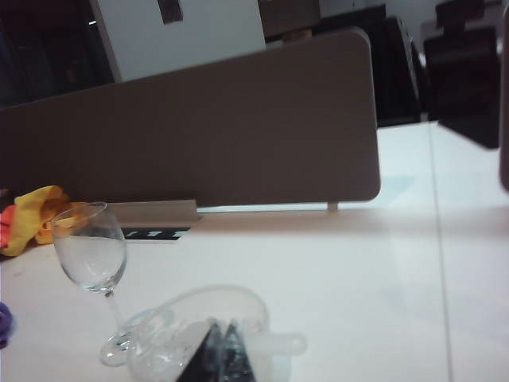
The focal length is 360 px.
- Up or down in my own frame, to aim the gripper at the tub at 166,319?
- down
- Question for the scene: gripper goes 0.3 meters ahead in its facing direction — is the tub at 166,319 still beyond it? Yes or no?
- no
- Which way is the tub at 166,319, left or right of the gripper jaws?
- left
